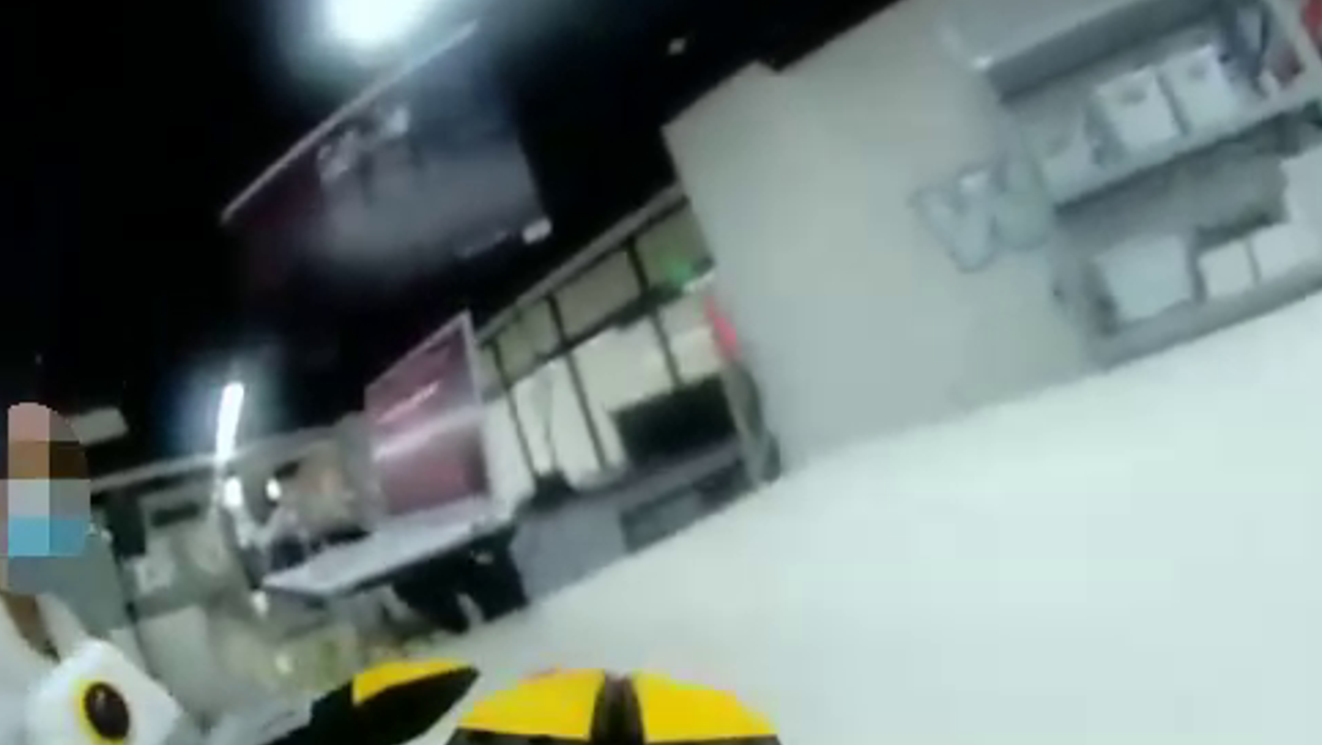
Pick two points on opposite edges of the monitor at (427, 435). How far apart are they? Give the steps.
Physical size ≈ 22.6 cm
Edges: (416, 346), (436, 507)
Size in the image = √((436 - 416)² + (507 - 346)²) = 162 px
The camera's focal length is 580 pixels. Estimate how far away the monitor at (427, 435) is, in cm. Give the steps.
Distance from the camera = focal length × physical size / size in the image = 580 × 22.6 / 162 = 80.9 cm
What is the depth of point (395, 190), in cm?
71.6
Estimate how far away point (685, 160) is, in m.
3.02
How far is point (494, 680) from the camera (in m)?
0.46
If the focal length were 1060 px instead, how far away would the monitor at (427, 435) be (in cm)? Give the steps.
Distance from the camera = focal length × physical size / size in the image = 1060 × 22.6 / 162 = 147.9 cm
